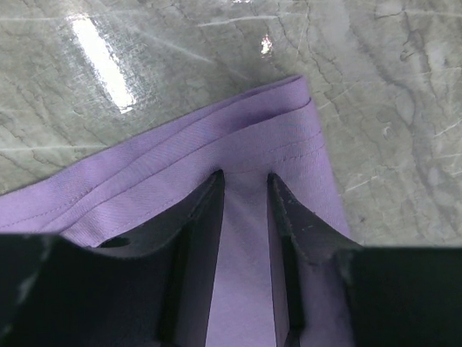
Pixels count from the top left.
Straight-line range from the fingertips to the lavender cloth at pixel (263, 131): 0.023m.
